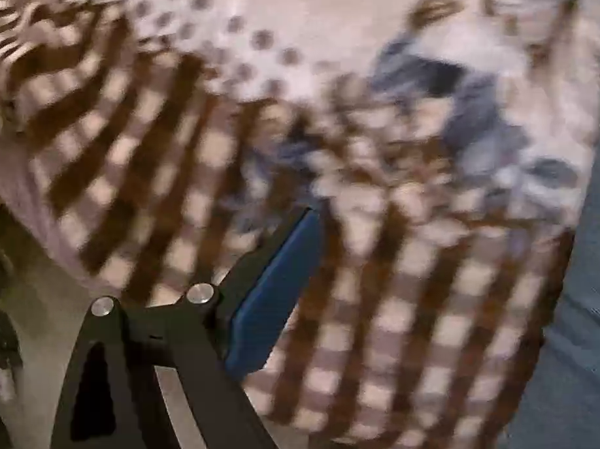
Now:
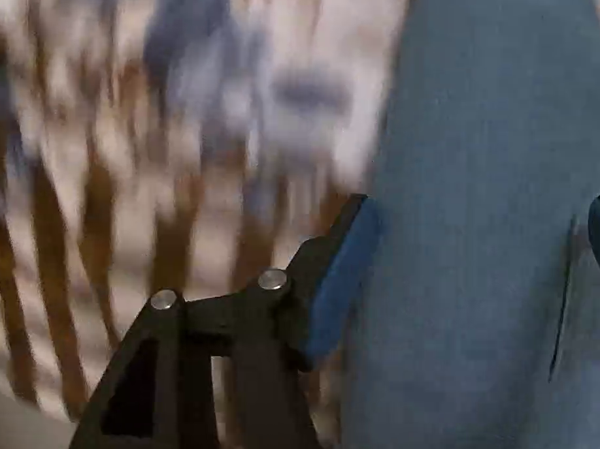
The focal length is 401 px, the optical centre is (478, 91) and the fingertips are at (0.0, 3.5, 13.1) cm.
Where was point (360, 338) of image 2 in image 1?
[554, 336]
